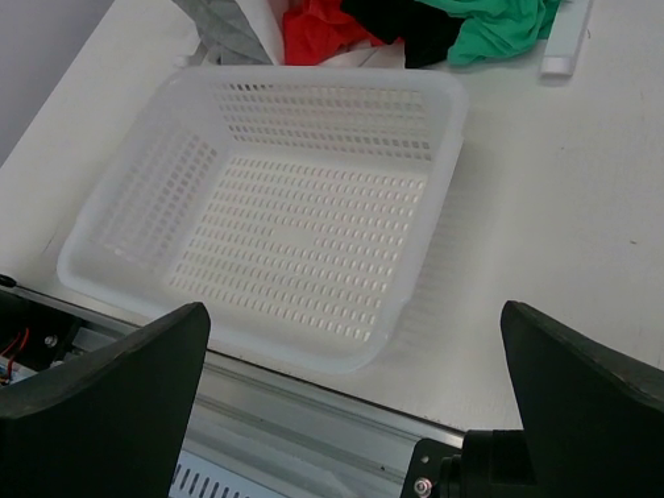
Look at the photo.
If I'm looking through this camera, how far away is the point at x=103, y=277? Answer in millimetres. 505 mm
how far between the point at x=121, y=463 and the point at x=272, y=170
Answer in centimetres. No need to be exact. 51 cm
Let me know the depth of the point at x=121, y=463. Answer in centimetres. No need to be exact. 10 cm
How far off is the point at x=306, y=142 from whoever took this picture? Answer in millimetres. 562 mm
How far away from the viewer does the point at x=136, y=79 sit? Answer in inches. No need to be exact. 31 in
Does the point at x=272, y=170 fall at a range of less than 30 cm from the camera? no
